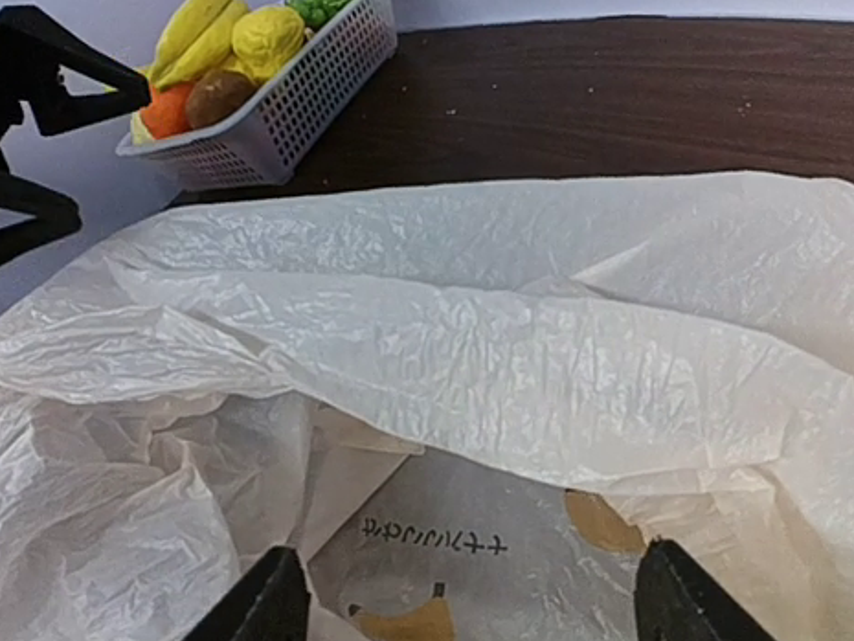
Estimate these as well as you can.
The left/right gap between the gripper fingers and the plastic bag seen at (717, 355) measures 5 cm to the right.
The plastic bag seen at (717, 355) sits 13 cm from the camera.
